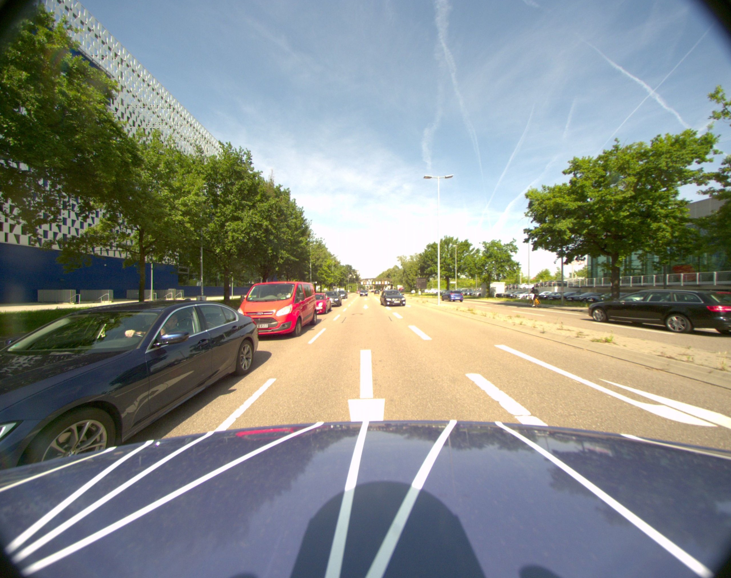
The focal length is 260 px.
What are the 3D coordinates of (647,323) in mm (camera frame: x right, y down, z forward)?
(10344, 1281, 9418)

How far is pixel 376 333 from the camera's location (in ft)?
31.7

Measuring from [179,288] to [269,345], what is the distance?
3951 centimetres

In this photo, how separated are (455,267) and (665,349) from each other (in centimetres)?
5835

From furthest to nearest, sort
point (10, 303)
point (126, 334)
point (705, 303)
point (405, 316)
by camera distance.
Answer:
point (10, 303), point (405, 316), point (705, 303), point (126, 334)

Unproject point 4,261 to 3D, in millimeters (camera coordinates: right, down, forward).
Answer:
(-27934, -2141, 20157)

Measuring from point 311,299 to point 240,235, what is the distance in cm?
1510

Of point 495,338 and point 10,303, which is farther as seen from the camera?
point 10,303

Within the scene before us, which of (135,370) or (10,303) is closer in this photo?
(135,370)

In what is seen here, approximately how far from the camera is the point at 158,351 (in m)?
2.84

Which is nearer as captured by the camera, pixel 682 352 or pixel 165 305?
pixel 682 352

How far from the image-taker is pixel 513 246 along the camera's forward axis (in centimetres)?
3670

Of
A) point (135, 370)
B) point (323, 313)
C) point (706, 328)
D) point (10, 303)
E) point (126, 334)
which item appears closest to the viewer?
point (135, 370)

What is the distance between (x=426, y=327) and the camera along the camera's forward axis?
1078cm

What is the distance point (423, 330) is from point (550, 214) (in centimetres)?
1575

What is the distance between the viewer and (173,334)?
143 inches

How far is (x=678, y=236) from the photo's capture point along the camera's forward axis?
577 inches

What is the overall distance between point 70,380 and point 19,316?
2005cm

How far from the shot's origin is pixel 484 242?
128ft

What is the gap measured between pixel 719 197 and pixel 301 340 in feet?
57.4

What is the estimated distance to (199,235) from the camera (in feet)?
67.6

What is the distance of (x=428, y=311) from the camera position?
17.5 m

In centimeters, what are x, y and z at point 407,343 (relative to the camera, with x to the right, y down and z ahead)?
(126, 164, 768)
